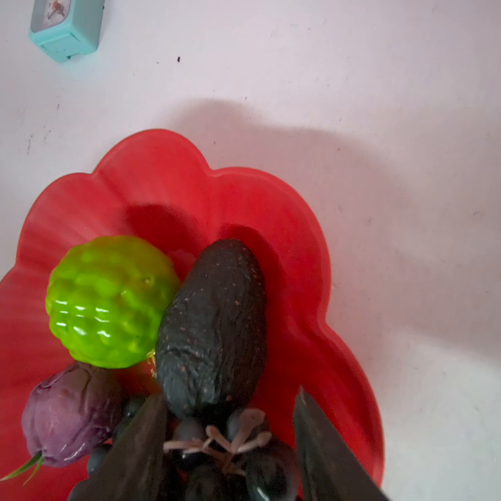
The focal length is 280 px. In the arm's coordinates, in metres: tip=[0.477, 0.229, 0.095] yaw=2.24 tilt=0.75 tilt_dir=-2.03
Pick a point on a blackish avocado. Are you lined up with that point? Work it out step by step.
Blackish avocado: at (213, 331)
Where the gripper would land, going straight down: (265, 383)
Gap right in the picture ≈ -0.020 m
Gap up in the picture ≈ 0.022 m
Picture right, in the arm's axes = (cos(yaw), sin(yaw)) = (cos(2.24), sin(2.24)) = (-0.620, 0.784)
Picture up, in the arm's axes = (-sin(yaw), cos(yaw)) = (-0.784, -0.620)
Move = gap right · picture right + gap up · picture up = -0.020 · (-0.620, 0.784) + 0.022 · (-0.784, -0.620) = (-0.005, -0.029) m
New position = tip + move = (0.477, 0.229) + (-0.005, -0.029) = (0.472, 0.200) m
Length of the move = √((-0.005)² + (-0.029)²) = 0.029 m
Lined up (within 0.02 m)? 0.029 ≥ 0.02, so no
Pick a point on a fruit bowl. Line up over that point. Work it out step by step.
Fruit bowl: at (151, 193)
Where the gripper would land, going straight down: (265, 383)
Gap right in the picture ≈ -0.082 m
Gap up in the picture ≈ 0.104 m
Picture right, in the arm's axes = (cos(yaw), sin(yaw)) = (cos(2.24), sin(2.24)) = (-0.620, 0.784)
Picture up, in the arm's axes = (-sin(yaw), cos(yaw)) = (-0.784, -0.620)
Move = gap right · picture right + gap up · picture up = -0.082 · (-0.620, 0.784) + 0.104 · (-0.784, -0.620) = (-0.031, -0.129) m
New position = tip + move = (0.477, 0.229) + (-0.031, -0.129) = (0.446, 0.100) m
Length of the move = √((-0.031)² + (-0.129)²) = 0.133 m
Lined up to begin with (within 0.02 m)? 0.133 ≥ 0.02, so no
